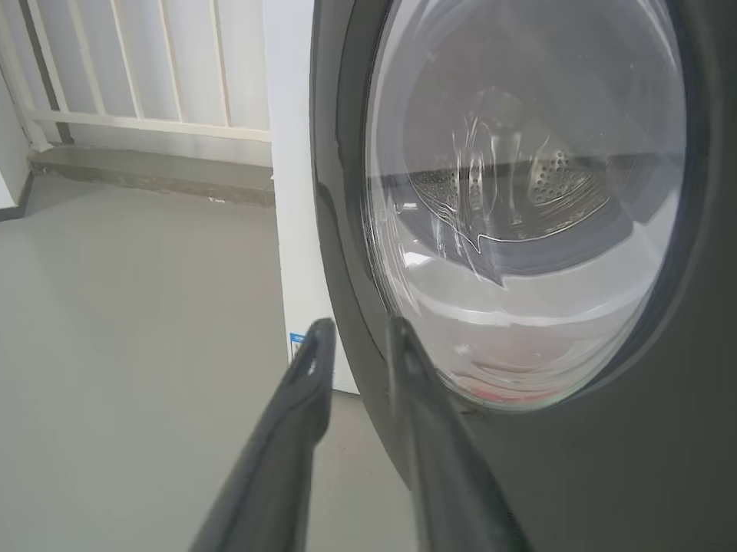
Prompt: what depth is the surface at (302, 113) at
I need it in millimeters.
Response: 454 mm

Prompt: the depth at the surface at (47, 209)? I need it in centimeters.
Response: 143.4 cm

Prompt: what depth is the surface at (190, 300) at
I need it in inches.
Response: 37.5 in

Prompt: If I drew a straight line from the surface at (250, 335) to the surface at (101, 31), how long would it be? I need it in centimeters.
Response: 151.8 cm

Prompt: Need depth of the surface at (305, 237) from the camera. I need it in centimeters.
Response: 54.3 cm

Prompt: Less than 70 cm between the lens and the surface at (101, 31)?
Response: no

